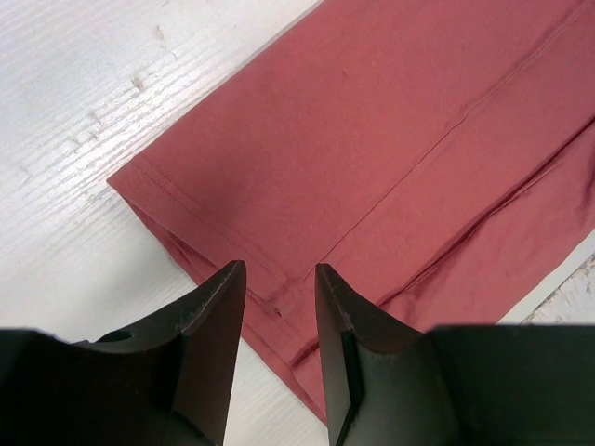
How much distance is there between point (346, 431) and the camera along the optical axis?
0.08 m

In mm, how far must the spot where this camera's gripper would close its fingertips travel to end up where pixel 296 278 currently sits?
100

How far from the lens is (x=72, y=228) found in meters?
0.20

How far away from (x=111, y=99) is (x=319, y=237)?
149 millimetres

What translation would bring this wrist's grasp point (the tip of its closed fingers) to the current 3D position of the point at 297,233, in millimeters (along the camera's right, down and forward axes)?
(8, -14, 92)

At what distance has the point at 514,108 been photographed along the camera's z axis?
0.894ft

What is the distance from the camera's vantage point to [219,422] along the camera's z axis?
0.342 ft

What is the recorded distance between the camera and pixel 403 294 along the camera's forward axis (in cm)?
27.3

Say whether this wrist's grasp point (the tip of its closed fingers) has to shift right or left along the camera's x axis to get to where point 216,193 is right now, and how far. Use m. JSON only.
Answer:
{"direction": "left", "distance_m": 0.041}

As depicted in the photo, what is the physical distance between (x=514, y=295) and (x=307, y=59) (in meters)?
0.24

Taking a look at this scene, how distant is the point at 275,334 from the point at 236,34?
19.2 cm

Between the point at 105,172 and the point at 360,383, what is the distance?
0.630 feet

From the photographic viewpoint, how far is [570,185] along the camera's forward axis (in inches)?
11.51

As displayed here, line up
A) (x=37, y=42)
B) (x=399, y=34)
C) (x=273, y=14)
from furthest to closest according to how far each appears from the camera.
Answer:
(x=399, y=34)
(x=273, y=14)
(x=37, y=42)

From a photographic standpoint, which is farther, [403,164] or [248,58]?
[403,164]

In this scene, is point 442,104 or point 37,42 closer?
point 37,42

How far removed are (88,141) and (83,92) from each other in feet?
0.09

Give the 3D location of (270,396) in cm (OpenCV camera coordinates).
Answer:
(-1.7, 12.1, 26.1)

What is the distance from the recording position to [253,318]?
9.60 inches

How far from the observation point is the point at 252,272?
237mm

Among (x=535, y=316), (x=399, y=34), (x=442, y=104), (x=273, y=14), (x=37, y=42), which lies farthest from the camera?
(x=535, y=316)

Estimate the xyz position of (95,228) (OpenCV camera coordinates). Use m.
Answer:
(-0.114, -0.001, 0.208)

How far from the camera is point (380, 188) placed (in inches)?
9.96

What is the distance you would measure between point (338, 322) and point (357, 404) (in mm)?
22

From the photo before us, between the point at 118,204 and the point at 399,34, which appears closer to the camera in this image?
the point at 118,204

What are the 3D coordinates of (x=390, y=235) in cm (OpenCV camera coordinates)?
(7.0, 0.5, 26.3)

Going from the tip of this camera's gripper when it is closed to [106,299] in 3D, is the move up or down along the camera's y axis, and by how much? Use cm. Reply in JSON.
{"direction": "down", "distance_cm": 2.6}
